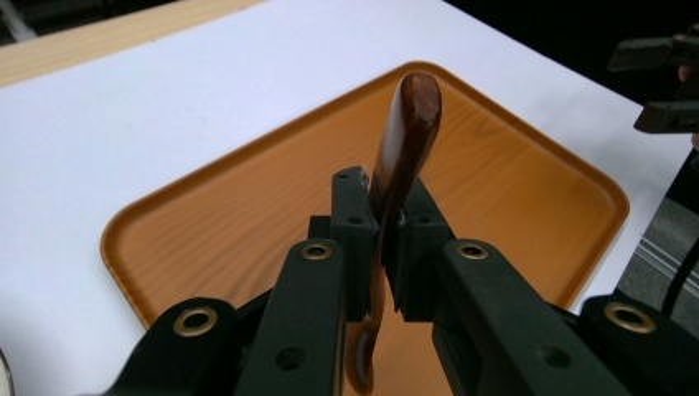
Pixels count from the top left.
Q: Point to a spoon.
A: (408, 136)
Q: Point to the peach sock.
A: The camera can't see the peach sock from here.
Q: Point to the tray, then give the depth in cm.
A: (530, 157), 36cm
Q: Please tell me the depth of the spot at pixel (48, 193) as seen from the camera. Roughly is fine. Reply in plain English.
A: Depth: 27cm.
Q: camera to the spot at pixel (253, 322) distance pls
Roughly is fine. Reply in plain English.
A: It's roughly 7cm from the lens.
